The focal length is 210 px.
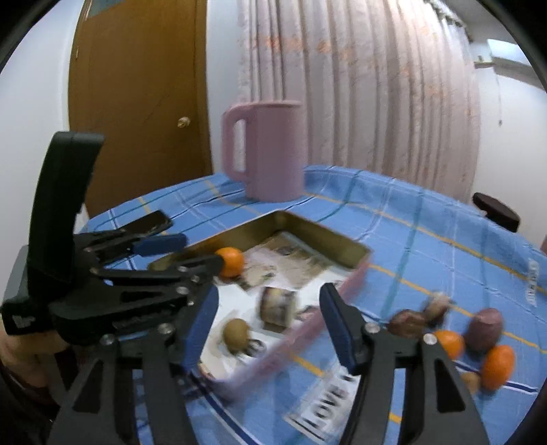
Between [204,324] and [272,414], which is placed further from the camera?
[272,414]

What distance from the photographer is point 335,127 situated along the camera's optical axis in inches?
39.82

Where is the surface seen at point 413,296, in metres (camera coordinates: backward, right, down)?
(-0.192, 0.170, 0.072)

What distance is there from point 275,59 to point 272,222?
941mm

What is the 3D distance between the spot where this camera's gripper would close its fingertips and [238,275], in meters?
0.12

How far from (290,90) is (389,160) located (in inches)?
31.98

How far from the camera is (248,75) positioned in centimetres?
75.4

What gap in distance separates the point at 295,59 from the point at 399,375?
1.18 m

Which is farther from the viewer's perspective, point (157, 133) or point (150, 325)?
point (157, 133)

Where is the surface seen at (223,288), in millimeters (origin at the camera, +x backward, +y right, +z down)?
(-224, -49, 59)

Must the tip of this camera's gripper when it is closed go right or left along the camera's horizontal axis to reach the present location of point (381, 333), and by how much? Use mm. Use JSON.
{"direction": "right", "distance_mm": 44}

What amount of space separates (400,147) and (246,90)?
3.358 feet

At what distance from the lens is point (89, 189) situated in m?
0.77

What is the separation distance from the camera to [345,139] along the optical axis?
1066mm

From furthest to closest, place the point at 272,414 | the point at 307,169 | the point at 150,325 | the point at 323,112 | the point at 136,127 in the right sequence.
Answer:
the point at 323,112
the point at 136,127
the point at 307,169
the point at 272,414
the point at 150,325

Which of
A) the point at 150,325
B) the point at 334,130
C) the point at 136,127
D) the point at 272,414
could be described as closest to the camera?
the point at 150,325

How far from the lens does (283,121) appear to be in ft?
1.20

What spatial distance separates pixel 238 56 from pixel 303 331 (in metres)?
1.06

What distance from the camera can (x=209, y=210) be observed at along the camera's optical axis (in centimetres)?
39.9

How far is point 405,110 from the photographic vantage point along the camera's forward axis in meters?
0.95

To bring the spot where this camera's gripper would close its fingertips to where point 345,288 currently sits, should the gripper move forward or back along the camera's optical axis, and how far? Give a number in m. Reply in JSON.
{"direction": "forward", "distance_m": 0.041}

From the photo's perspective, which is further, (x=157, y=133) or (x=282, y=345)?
(x=157, y=133)

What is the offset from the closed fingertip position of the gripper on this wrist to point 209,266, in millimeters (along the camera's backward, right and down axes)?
(-26, -46, -12)

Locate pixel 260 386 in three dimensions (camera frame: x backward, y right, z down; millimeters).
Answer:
(-130, -5, 116)

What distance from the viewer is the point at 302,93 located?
860mm

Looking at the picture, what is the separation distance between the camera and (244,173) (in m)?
0.43

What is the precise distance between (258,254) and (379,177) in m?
0.33
